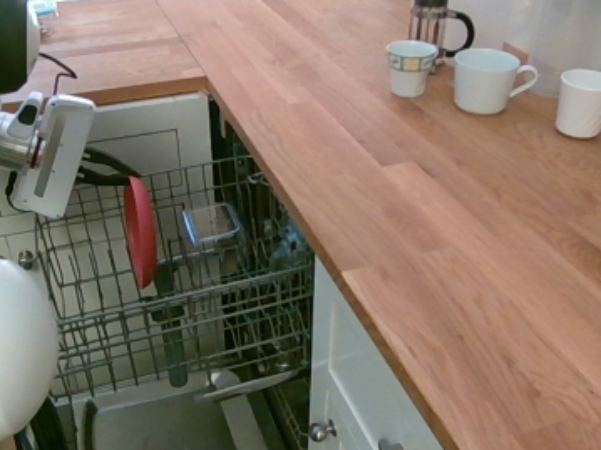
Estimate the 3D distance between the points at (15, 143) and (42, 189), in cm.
9.3
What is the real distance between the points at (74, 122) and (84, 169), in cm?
8.0
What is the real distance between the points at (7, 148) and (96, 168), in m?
0.145
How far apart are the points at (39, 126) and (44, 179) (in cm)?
9.1
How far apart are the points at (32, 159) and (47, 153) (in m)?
0.027
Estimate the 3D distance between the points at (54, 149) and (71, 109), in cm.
7.0
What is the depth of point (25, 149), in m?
0.993
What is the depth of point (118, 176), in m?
1.082
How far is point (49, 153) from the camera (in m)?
1.030
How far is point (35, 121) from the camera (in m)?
0.992
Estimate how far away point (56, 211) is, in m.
1.062
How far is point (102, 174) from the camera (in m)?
1.070
